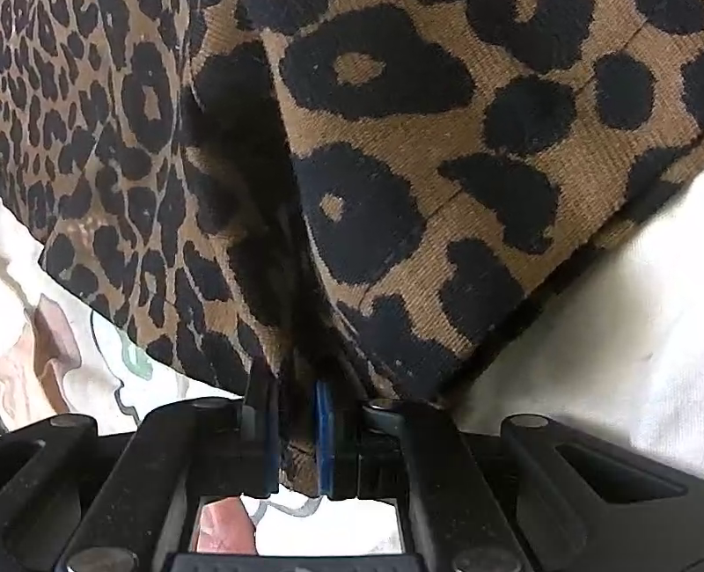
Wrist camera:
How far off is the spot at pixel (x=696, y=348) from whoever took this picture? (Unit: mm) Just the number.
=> 98
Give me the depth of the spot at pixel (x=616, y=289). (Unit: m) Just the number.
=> 0.107
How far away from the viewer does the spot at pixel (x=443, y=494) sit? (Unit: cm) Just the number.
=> 7.3
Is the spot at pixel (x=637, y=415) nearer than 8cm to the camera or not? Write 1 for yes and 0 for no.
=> 0
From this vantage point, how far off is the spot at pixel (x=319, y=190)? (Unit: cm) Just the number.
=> 10.9
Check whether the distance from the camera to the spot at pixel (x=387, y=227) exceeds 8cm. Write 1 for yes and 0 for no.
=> 1
